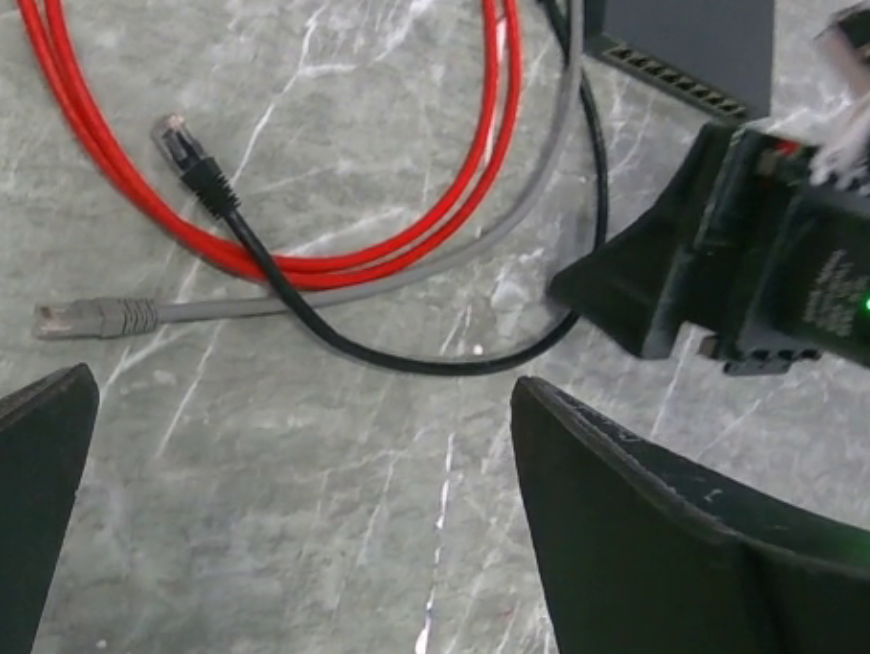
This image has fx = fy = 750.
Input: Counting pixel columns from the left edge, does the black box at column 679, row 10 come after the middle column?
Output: yes
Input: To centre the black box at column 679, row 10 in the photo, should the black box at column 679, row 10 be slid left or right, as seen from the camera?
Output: left
